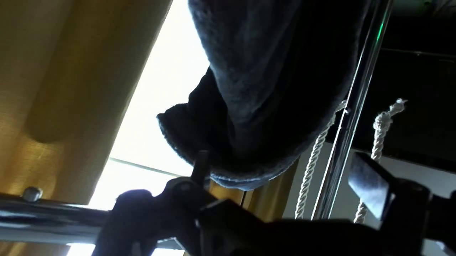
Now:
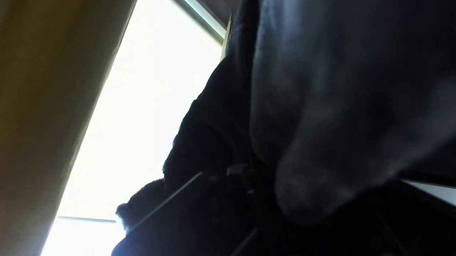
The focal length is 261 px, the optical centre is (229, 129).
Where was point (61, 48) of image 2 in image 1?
[120, 15]
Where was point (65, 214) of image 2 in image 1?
[115, 157]
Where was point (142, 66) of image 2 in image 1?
[185, 35]
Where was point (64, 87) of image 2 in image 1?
[121, 48]
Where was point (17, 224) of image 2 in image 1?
[84, 154]
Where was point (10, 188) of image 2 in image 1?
[79, 126]
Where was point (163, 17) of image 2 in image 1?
out of view
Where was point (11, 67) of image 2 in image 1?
[82, 29]
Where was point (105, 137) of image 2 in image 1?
[150, 96]
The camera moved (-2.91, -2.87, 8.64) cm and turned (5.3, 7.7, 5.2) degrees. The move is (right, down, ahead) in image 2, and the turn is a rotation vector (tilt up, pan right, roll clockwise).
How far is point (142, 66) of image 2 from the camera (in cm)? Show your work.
In image 1: (185, 35)
Lens distortion: small
With the camera's turn undone = (185, 35) rotated by (-5.3, -7.7, -5.2) degrees = (142, 65)
Shift in y = 65 - 66 = -1 px, too small to triangulate
Depth ≈ 96.8 cm
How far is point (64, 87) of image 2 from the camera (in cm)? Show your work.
In image 1: (121, 48)
Lens distortion: small
With the camera's turn undone = (121, 48) rotated by (-5.3, -7.7, -5.2) degrees = (74, 81)
Shift in x = 74 - 64 = 10 px
Pixels from centre = 74 - 229 = -155 px
Depth = (focal length * move right - pixels from centre * move ahead) / shift = (261 * (-2.91) - (-155) * 8.64) / 10 = (-759.51 - (-1339.2)) / 10 = 579.69 / 10 = 58.0 cm
